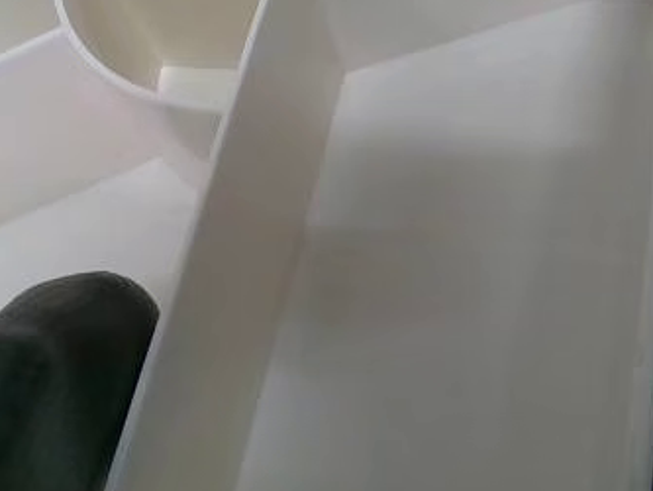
Do you think point (199, 77) or point (93, 397) is closer to the camera?
Options: point (93, 397) | point (199, 77)
Answer: point (93, 397)
If I'm looking through this camera, how far away is point (126, 421)?
Options: 130 mm | 212 mm | 80 mm
Answer: 80 mm
How far is point (93, 397) away from point (24, 171)?
Options: 19 mm | 36 mm | 69 mm
Answer: 69 mm
